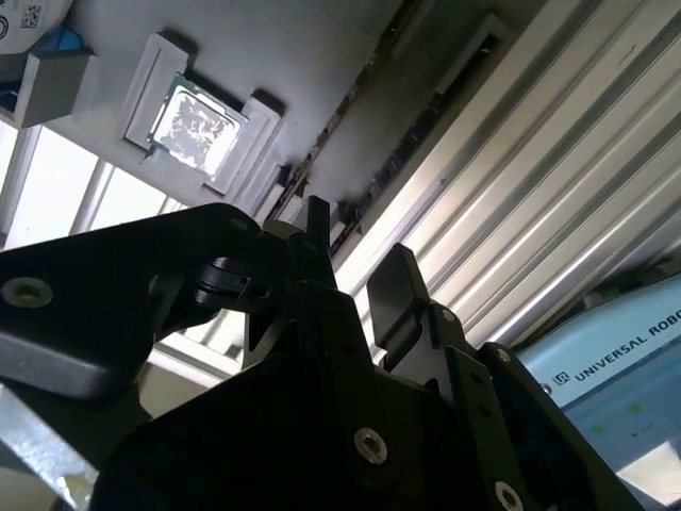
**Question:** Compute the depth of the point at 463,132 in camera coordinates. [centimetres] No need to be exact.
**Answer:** about 22 cm

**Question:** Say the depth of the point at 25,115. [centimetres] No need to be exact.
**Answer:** about 17 cm

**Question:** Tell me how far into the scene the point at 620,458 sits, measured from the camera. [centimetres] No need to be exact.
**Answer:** about 30 cm

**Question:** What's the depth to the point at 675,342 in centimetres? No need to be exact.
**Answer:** about 25 cm

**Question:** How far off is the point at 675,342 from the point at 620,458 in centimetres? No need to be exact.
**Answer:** about 11 cm

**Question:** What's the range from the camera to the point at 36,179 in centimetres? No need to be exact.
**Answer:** about 23 cm

